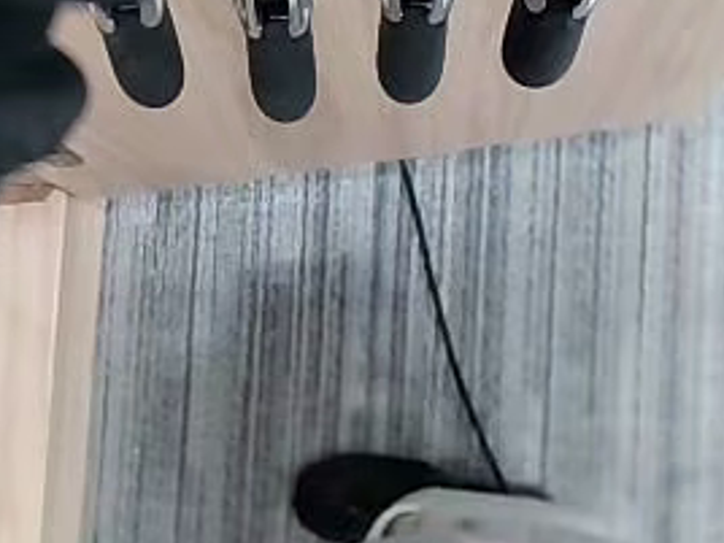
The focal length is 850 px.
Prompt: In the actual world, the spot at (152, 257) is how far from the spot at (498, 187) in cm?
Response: 25 centimeters.

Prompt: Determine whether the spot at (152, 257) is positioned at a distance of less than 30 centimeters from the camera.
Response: Nope.

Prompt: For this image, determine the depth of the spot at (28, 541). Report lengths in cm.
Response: 54 centimeters.

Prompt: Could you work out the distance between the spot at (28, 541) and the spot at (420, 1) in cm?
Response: 49 centimeters.

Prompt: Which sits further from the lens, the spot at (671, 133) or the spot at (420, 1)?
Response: The spot at (671, 133).

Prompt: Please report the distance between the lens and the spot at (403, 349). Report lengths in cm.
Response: 62 centimeters.

